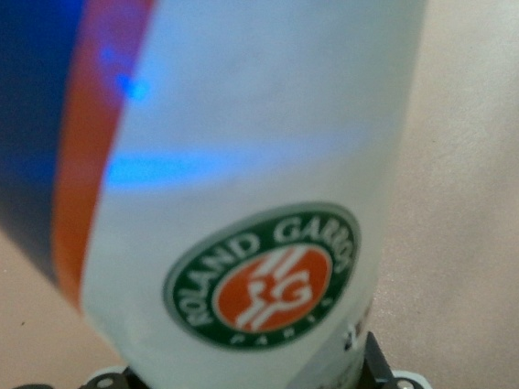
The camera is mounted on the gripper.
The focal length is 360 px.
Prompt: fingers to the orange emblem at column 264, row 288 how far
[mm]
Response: Distance is 104 millimetres.

